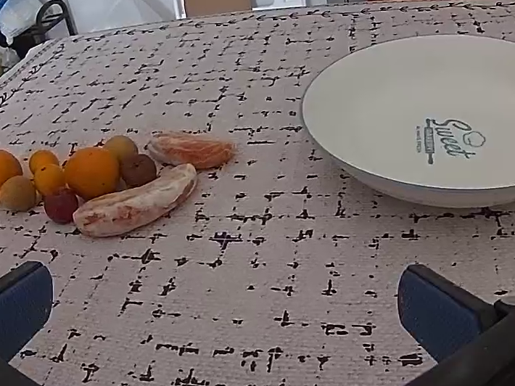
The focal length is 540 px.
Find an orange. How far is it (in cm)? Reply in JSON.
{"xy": [91, 170], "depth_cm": 36.2}
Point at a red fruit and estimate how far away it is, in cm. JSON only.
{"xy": [63, 203], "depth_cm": 35.2}
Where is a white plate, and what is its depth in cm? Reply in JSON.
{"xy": [450, 121], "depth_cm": 36.0}
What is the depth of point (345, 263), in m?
0.28
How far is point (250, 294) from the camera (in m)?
0.27
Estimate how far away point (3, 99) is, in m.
0.57
